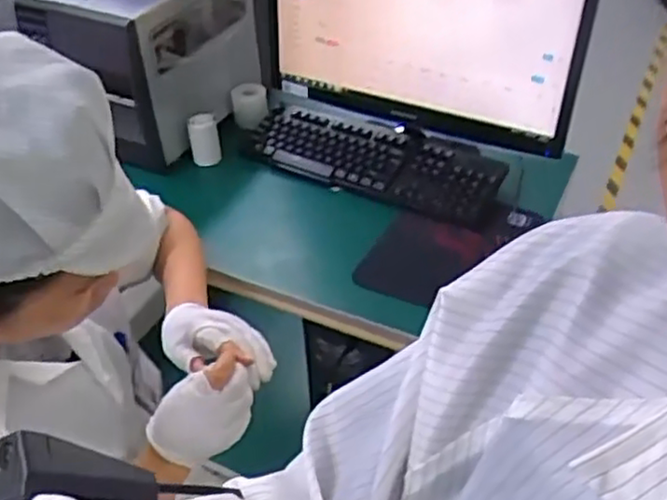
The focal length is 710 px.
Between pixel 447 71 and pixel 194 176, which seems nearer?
pixel 447 71

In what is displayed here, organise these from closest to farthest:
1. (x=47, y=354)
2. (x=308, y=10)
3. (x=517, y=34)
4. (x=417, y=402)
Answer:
1. (x=417, y=402)
2. (x=47, y=354)
3. (x=517, y=34)
4. (x=308, y=10)

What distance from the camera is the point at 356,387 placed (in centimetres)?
39.8

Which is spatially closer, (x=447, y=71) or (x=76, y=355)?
(x=76, y=355)

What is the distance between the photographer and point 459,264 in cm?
100.9

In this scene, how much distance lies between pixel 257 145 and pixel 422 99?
281 millimetres

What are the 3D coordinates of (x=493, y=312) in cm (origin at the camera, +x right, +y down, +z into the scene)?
(6.8, 2.6, 29.8)

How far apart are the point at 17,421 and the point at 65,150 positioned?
287 millimetres

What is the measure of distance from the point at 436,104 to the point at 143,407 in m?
0.626

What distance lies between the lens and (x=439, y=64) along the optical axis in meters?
1.059

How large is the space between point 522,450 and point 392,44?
3.004ft

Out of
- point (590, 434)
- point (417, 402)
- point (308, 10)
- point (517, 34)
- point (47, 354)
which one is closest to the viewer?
point (590, 434)

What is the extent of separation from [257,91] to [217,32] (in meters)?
0.121

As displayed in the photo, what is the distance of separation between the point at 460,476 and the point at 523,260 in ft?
0.317

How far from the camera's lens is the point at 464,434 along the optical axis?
0.300 m

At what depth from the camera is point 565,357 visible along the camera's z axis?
26.3 centimetres

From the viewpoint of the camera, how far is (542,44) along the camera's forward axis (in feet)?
3.137

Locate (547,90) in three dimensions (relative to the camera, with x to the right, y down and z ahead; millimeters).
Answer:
(297, -222, 984)

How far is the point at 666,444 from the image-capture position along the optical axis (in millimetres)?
220

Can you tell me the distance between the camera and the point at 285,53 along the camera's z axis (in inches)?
45.77

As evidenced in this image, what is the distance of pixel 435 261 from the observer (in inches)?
39.53

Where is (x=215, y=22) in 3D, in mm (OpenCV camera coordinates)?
(-200, -386, 1203)
